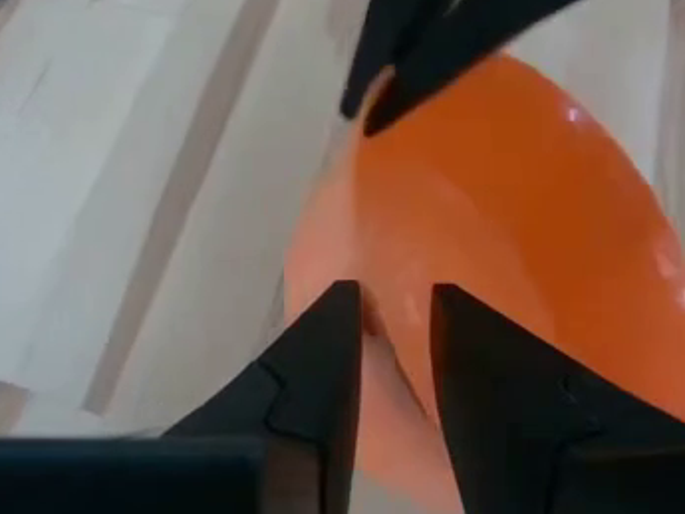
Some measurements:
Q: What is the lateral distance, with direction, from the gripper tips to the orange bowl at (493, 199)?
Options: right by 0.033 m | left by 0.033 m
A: right by 0.033 m
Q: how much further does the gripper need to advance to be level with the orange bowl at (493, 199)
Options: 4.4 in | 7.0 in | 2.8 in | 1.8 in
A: 2.8 in
